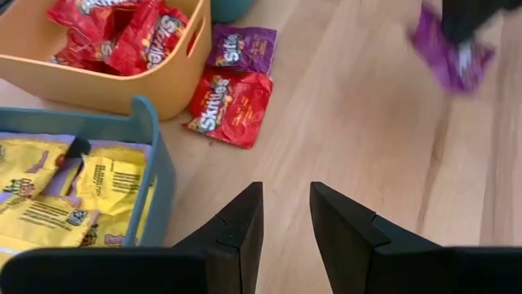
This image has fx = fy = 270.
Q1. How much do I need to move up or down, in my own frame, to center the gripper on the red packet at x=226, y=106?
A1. up: 9 mm

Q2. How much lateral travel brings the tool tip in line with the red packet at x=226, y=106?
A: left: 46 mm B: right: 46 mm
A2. A: left: 46 mm

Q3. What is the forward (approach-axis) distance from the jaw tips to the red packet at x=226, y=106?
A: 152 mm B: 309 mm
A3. A: 152 mm

